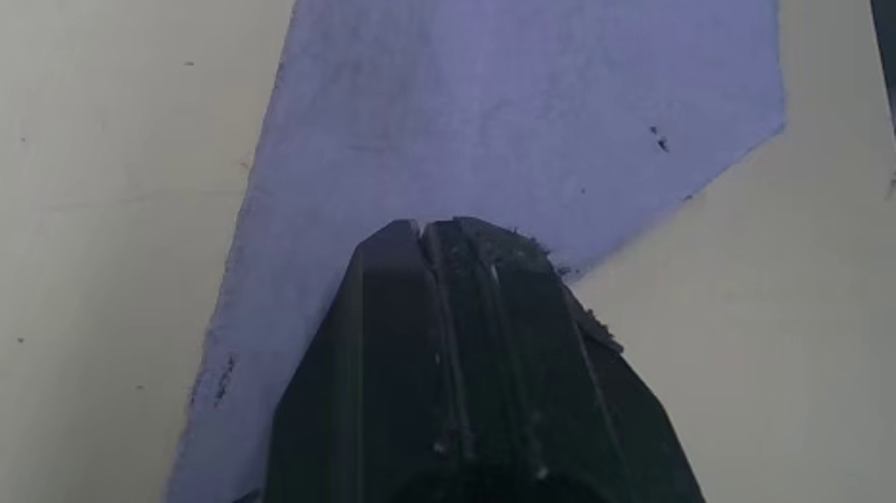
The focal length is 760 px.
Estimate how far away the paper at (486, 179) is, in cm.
10.6
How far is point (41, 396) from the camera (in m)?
0.10
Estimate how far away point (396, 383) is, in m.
0.06
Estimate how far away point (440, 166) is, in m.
0.10
